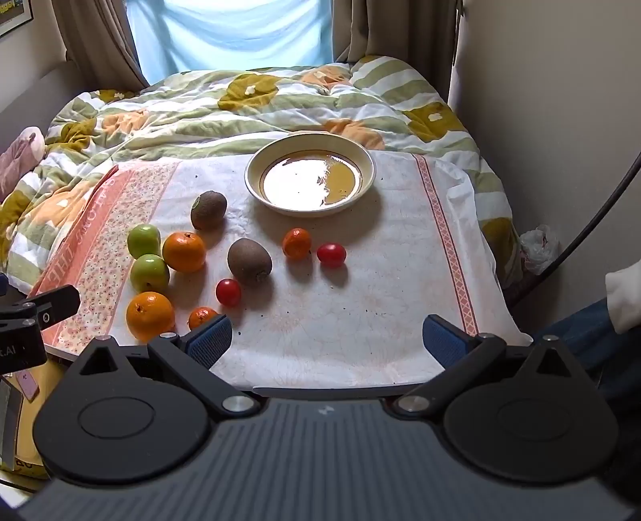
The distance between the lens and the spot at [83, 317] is 31.5 cm.
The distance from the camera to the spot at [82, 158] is 86.0 cm.
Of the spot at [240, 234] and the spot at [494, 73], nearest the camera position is the spot at [240, 234].
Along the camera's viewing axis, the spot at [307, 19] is 122.4 cm out.
